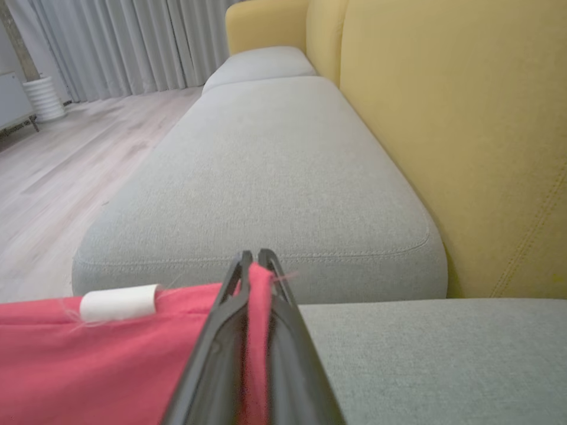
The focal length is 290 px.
measured depth of the point at [548, 58]	11.4 in
the point at [9, 59] depth	93.4 in
the point at [276, 127] or the point at [74, 43] nearer camera	the point at [276, 127]
